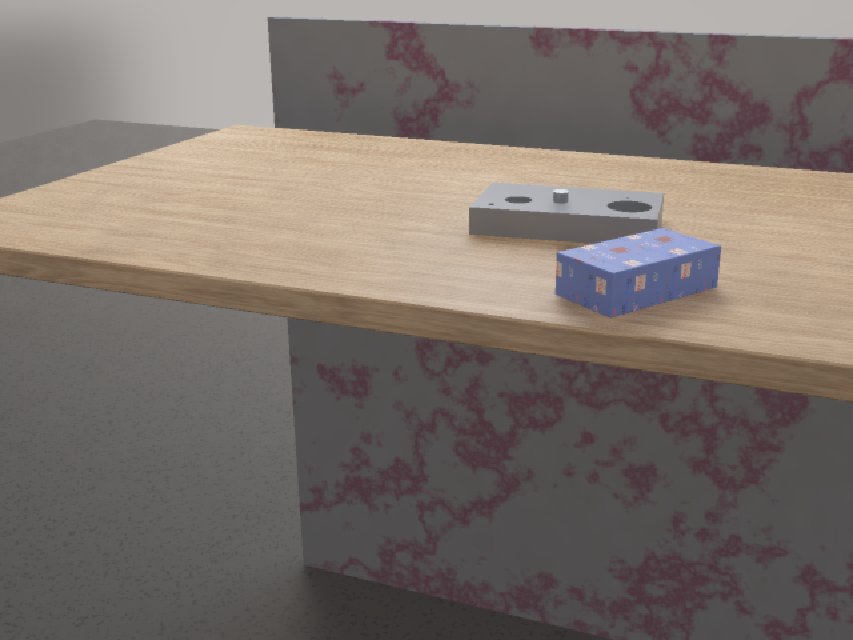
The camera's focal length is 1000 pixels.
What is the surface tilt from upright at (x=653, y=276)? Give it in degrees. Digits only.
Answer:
0
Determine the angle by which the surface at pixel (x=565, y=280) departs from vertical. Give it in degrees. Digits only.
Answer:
0
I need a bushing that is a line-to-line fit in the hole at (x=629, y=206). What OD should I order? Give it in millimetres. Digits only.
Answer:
46
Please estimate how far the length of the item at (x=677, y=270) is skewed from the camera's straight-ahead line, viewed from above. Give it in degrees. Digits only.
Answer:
56
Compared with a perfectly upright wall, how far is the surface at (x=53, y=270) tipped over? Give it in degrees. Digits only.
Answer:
0
